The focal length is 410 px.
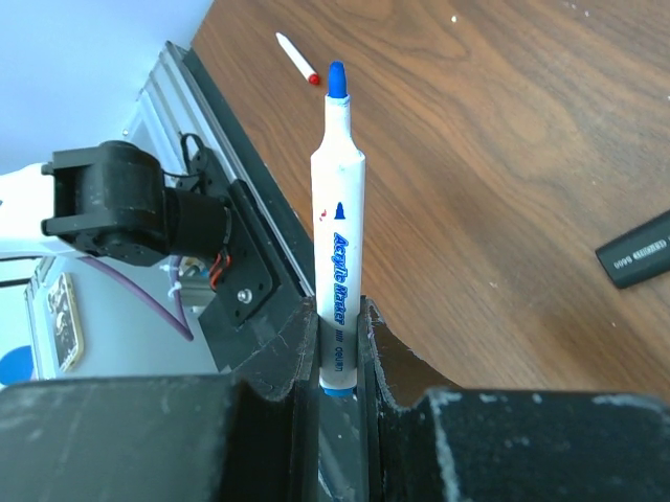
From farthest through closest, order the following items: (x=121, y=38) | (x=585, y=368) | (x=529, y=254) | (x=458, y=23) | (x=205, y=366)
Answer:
1. (x=121, y=38)
2. (x=205, y=366)
3. (x=458, y=23)
4. (x=529, y=254)
5. (x=585, y=368)

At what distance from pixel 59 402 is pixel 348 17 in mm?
387

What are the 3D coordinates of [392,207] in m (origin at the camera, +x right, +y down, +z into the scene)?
(0.036, -0.037, 0.305)

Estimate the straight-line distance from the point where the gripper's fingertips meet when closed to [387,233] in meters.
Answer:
0.164

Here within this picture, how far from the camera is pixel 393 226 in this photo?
0.993ft

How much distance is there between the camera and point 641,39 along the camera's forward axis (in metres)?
0.218

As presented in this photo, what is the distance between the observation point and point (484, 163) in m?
0.265

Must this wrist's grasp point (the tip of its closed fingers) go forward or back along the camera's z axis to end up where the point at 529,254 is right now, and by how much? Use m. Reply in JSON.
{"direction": "forward", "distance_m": 0.093}

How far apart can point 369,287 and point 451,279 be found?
6.6 cm

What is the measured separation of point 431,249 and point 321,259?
0.600 ft

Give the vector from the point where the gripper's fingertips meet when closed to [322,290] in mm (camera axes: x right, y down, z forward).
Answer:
(-4, -9, -32)

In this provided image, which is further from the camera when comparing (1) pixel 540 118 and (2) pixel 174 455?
(1) pixel 540 118

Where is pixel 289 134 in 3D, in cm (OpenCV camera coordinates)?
(-5.0, -11.4, 38.2)

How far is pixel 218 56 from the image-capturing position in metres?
0.471

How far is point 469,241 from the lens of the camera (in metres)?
0.266

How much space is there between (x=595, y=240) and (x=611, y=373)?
2.79 inches

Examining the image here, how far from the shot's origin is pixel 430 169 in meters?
0.288

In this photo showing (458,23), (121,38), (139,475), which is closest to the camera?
(139,475)

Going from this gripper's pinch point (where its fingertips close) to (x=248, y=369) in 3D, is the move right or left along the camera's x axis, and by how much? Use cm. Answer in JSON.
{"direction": "left", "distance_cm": 1.8}

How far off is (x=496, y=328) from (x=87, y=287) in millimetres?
610

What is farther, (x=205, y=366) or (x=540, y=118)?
(x=205, y=366)

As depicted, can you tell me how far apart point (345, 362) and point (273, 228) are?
0.271m

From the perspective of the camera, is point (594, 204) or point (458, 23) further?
point (458, 23)

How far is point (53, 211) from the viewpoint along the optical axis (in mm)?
292

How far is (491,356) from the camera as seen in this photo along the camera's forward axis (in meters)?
0.250

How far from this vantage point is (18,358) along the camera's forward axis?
1858mm

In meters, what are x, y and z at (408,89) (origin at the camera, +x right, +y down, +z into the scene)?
(0.049, -0.125, 0.306)
